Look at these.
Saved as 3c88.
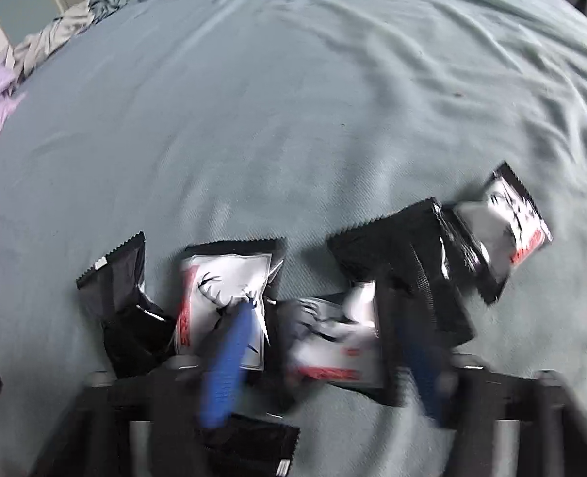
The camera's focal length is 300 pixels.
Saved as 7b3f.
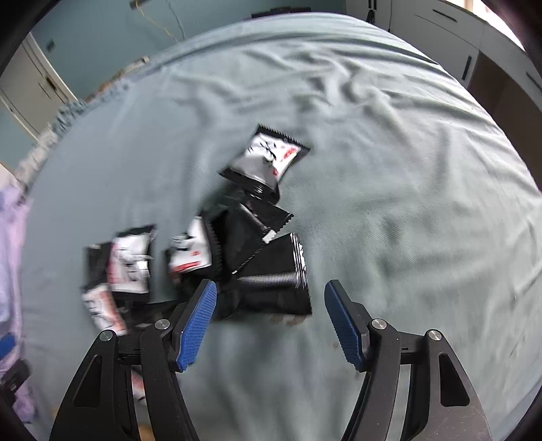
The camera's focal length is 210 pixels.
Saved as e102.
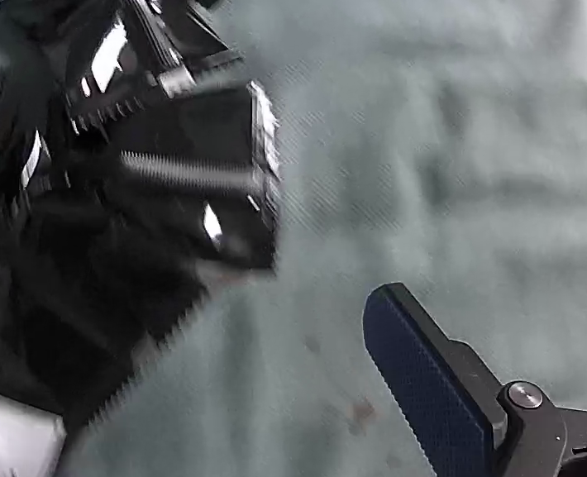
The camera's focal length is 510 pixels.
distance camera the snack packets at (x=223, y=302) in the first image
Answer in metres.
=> ~0.126m.
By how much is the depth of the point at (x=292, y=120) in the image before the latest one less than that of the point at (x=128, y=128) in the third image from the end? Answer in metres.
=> 0.050m.
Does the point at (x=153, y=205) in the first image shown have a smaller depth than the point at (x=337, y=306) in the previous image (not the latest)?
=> No.
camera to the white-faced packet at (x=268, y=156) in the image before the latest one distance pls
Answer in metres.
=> ~0.161m.
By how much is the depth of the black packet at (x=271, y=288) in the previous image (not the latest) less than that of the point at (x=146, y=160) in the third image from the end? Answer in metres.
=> 0.093m.
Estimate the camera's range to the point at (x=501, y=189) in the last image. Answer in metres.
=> ~0.173m.
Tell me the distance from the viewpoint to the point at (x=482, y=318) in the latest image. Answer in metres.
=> ~0.163m.
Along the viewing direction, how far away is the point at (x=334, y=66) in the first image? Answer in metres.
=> ~0.232m.
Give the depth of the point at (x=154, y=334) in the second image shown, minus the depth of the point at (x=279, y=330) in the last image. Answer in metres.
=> -0.083m.
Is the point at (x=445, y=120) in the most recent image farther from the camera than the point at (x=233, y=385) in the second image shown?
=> Yes.
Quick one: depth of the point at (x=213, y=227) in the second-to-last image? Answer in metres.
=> ~0.144m.
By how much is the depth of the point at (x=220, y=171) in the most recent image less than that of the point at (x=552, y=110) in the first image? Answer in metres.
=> 0.030m.
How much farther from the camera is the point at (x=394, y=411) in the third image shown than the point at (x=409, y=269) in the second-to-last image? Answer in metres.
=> 0.028m.
